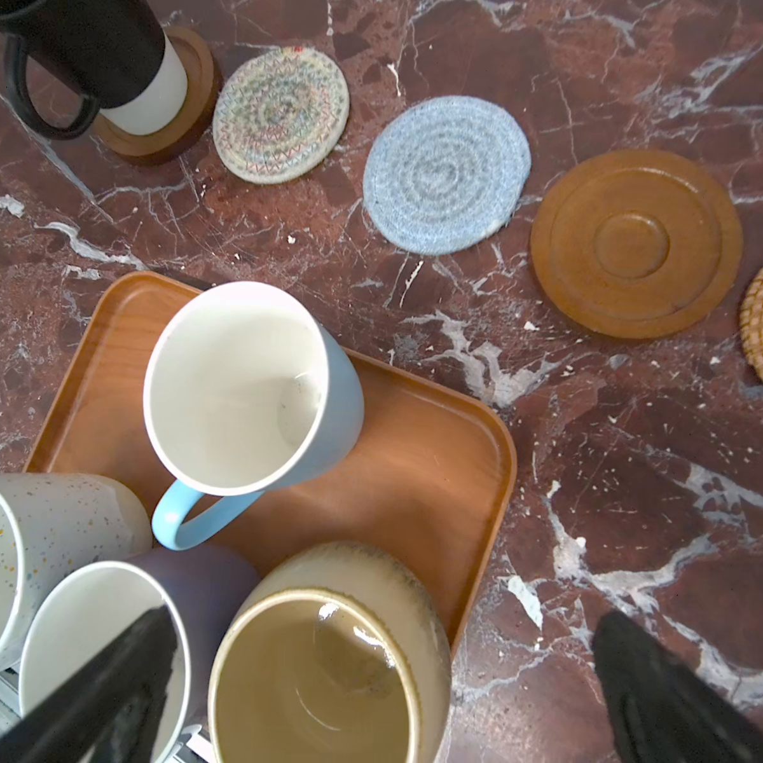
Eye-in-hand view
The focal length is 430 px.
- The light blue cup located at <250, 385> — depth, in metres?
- 0.248 m.
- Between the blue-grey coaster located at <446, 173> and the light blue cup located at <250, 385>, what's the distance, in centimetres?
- 17.9 cm.
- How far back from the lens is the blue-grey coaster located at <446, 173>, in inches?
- 11.1 in.
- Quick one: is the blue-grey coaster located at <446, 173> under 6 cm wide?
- Nope.
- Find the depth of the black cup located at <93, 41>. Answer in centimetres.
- 26.5 cm.
